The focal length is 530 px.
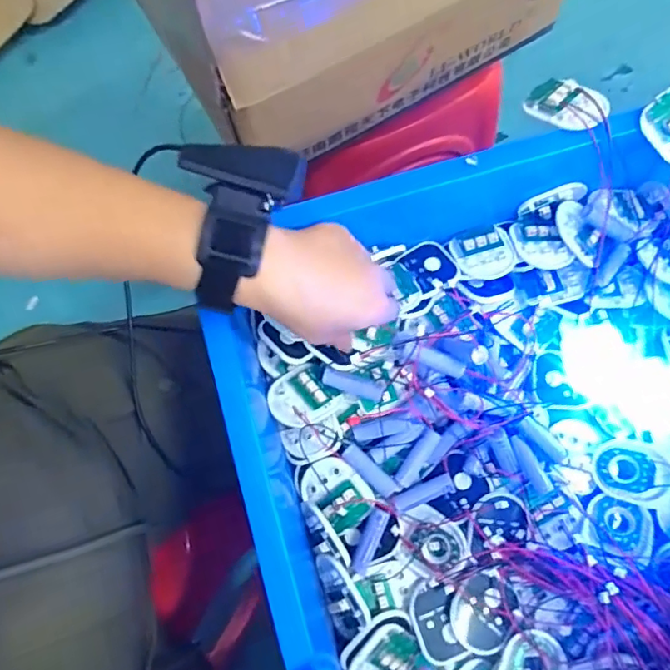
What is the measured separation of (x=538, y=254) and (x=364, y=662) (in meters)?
0.34

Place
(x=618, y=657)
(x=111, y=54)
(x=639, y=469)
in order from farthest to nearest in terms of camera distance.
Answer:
(x=111, y=54)
(x=639, y=469)
(x=618, y=657)

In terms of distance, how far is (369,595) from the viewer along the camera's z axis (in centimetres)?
40.6

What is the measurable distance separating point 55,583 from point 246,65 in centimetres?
33.8

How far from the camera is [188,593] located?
0.52 meters

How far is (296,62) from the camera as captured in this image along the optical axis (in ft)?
1.22

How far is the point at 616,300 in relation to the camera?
0.43 m

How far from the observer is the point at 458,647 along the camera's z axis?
1.280 feet

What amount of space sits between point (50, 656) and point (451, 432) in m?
0.29

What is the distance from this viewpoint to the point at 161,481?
0.44m

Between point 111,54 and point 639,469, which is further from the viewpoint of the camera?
point 111,54

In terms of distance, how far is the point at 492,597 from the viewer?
0.40m

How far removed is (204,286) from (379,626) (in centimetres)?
27.8

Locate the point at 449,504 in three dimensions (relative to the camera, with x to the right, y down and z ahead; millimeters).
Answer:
(92, 137, 421)

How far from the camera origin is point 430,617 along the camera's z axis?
39.9 centimetres

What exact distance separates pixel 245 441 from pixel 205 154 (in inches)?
8.34

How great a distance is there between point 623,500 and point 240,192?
36.8 centimetres

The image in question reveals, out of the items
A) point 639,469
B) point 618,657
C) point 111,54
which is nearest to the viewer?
point 618,657

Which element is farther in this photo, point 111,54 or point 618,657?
point 111,54

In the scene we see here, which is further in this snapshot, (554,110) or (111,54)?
(111,54)

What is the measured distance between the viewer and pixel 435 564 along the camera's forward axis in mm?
408

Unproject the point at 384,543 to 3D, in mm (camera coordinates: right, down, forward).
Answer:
(39, 166, 416)

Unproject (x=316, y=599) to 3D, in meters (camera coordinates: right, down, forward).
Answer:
(-0.014, 0.202, 0.399)
